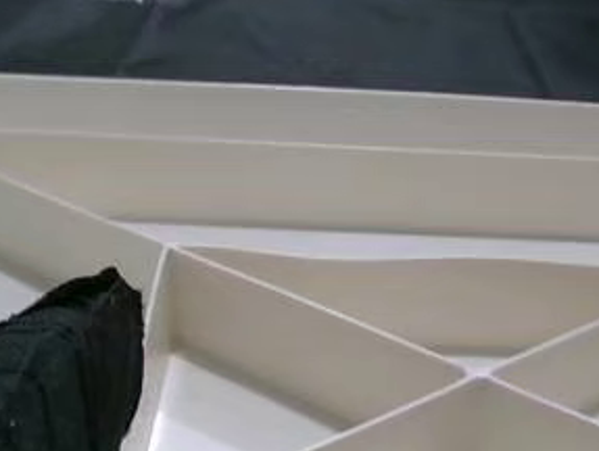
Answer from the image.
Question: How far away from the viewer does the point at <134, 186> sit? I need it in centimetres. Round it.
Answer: About 28 centimetres.

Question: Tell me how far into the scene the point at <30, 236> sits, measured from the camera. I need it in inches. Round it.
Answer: About 10 inches.

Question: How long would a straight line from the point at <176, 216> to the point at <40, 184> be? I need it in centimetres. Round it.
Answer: About 5 centimetres.

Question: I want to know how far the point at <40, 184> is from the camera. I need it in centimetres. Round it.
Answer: About 29 centimetres.

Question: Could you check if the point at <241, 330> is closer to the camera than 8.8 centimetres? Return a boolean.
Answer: False

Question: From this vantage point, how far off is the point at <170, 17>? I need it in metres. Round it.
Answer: About 0.54 metres.

